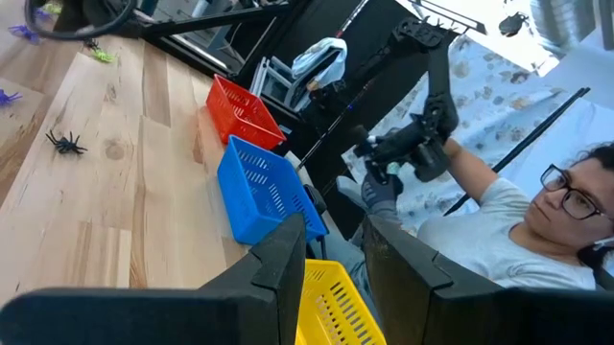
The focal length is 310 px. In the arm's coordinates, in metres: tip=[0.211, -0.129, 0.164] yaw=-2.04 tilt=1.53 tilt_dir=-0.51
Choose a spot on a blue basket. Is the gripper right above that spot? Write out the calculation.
Blue basket: pixel (261, 186)
Going straight down, the gripper lands: below the picture
Error right in the picture ≈ 0.024 m
Error up in the picture ≈ 0.349 m
Picture right, in the arm's axes = (cos(yaw), sin(yaw)) = (cos(-2.04), sin(-2.04)) = (-0.452, -0.892)
Picture up, in the arm's axes = (-sin(yaw), cos(yaw)) = (0.892, -0.452)
Move = error right * picture right + error up * picture up = 0.024 * (-0.452, -0.892) + 0.349 * (0.892, -0.452) = (0.300, -0.179) m
New position = tip + move = (0.211, -0.129) + (0.300, -0.179) = (0.511, -0.308) m
Length of the move = sqrt(0.300^2 + (-0.179)^2) = 0.349 m
Lined up (within 0.02 m)? 0.349 >= 0.02, so no
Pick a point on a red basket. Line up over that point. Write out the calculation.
Red basket: pixel (259, 132)
Going straight down, the gripper lands: below the picture
Error right in the picture ≈ -0.025 m
Error up in the picture ≈ 0.428 m
Picture right, in the arm's axes = (cos(yaw), sin(yaw)) = (cos(-2.04), sin(-2.04)) = (-0.452, -0.892)
Picture up, in the arm's axes = (-sin(yaw), cos(yaw)) = (0.892, -0.452)
Move = error right * picture right + error up * picture up = -0.025 * (-0.452, -0.892) + 0.428 * (0.892, -0.452) = (0.393, -0.171) m
New position = tip + move = (0.211, -0.129) + (0.393, -0.171) = (0.604, -0.300) m
Length of the move = sqrt(0.393^2 + (-0.171)^2) = 0.429 m
Already lined up (within 0.02 m)? 0.429 >= 0.02, so no
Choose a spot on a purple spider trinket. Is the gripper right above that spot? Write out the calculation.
Purple spider trinket: pixel (15, 97)
Going straight down, the gripper lands: below the picture
Error right in the picture ≈ -0.244 m
Error up in the picture ≈ 0.217 m
Picture right, in the arm's axes = (cos(yaw), sin(yaw)) = (cos(-2.04), sin(-2.04)) = (-0.452, -0.892)
Picture up, in the arm's axes = (-sin(yaw), cos(yaw)) = (0.892, -0.452)
Move = error right * picture right + error up * picture up = -0.244 * (-0.452, -0.892) + 0.217 * (0.892, -0.452) = (0.304, 0.120) m
New position = tip + move = (0.211, -0.129) + (0.304, 0.120) = (0.515, -0.009) m
Length of the move = sqrt(0.304^2 + 0.120^2) = 0.327 m
Lined up (within 0.02 m)? 0.327 >= 0.02, so no
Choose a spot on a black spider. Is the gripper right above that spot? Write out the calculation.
Black spider: pixel (64, 145)
Going straight down, the gripper lands: below the picture
Error right in the picture ≈ -0.178 m
Error up in the picture ≈ 0.194 m
Picture right, in the arm's axes = (cos(yaw), sin(yaw)) = (cos(-2.04), sin(-2.04)) = (-0.452, -0.892)
Picture up, in the arm's axes = (-sin(yaw), cos(yaw)) = (0.892, -0.452)
Move = error right * picture right + error up * picture up = -0.178 * (-0.452, -0.892) + 0.194 * (0.892, -0.452) = (0.254, 0.071) m
New position = tip + move = (0.211, -0.129) + (0.254, 0.071) = (0.465, -0.058) m
Length of the move = sqrt(0.254^2 + 0.071^2) = 0.264 m
Lined up (within 0.02 m)? 0.264 >= 0.02, so no
